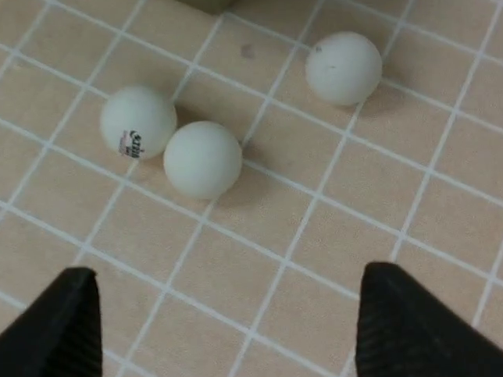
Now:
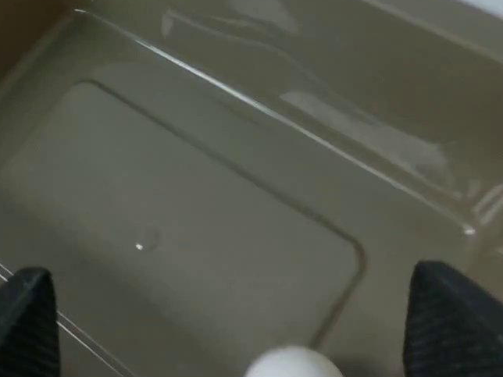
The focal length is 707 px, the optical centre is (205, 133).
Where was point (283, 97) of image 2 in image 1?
out of view
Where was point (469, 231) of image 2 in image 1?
out of view
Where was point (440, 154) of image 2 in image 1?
out of view
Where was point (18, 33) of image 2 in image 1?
out of view
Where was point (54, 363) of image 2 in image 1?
on the gripper
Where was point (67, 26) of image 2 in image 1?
out of view
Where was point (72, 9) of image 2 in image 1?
out of view
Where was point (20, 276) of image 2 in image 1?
on the gripper
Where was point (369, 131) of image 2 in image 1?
out of view
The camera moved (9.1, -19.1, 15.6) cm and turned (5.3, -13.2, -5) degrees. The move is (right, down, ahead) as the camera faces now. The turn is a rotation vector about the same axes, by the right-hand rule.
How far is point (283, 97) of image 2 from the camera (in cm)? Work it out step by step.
Same point in image 1: out of view, so can't triangulate
Estimated depth ≈ 32.5 cm
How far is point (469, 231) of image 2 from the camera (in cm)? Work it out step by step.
Same point in image 1: out of view, so can't triangulate
Estimated depth ≈ 29.3 cm
